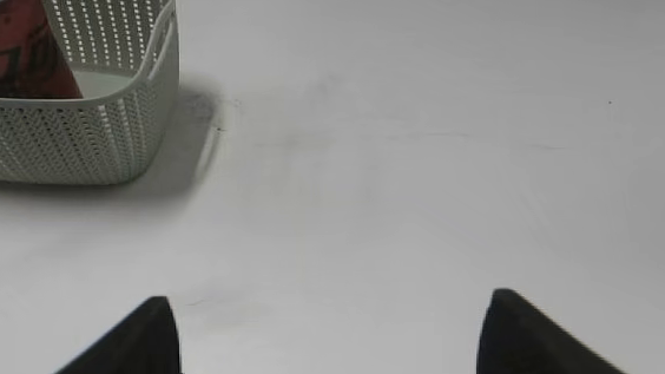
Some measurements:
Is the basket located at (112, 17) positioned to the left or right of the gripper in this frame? Left.
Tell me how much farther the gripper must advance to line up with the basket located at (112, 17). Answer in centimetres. 37 centimetres.
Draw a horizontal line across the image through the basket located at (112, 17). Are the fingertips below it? Yes.
